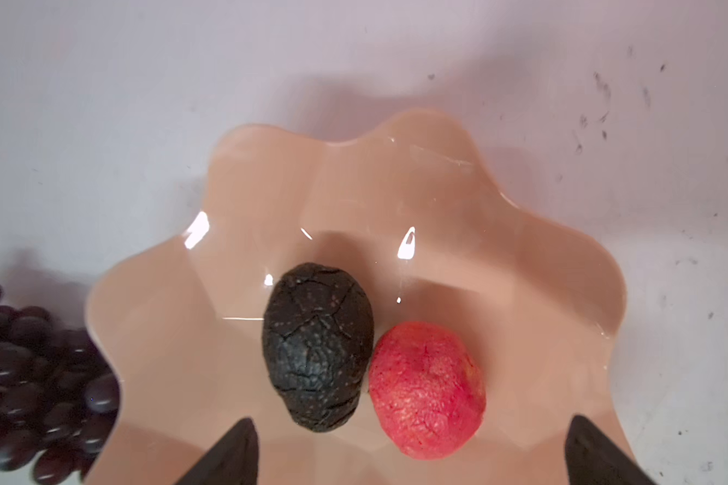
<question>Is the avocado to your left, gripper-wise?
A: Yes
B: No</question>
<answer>A</answer>
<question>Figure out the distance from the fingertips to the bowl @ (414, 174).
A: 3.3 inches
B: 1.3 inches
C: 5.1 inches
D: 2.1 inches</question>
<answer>C</answer>
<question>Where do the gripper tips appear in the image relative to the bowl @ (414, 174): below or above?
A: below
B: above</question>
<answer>A</answer>
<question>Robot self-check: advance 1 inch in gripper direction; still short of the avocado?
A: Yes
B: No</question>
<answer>A</answer>
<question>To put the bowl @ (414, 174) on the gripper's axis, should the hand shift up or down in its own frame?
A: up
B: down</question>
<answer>A</answer>
